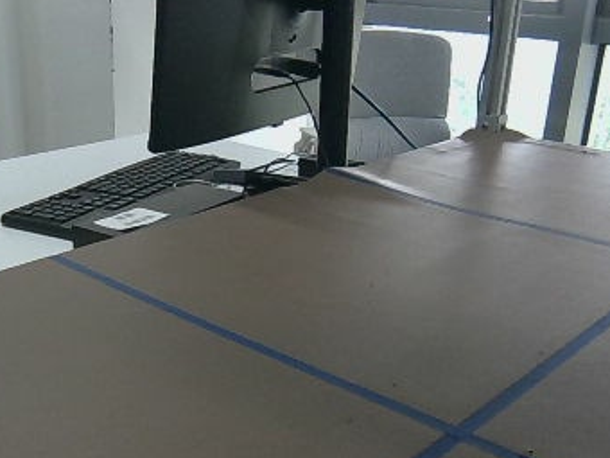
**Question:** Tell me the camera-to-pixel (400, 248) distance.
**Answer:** Roughly 78.0 centimetres

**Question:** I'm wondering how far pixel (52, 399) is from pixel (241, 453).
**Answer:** Roughly 12.6 centimetres

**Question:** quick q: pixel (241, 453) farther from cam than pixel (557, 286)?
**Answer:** No

